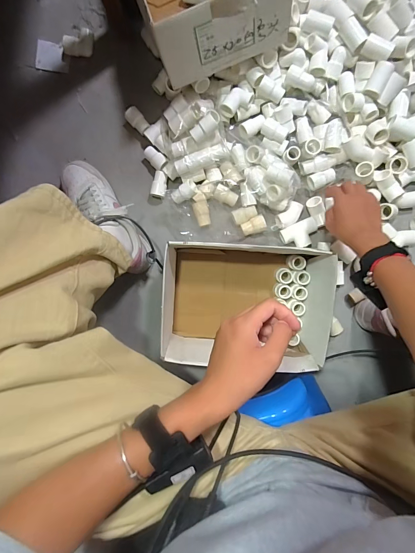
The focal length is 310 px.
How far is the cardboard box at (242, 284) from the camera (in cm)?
60.9
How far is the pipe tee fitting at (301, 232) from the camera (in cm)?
64.1
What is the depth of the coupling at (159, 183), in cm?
63.9
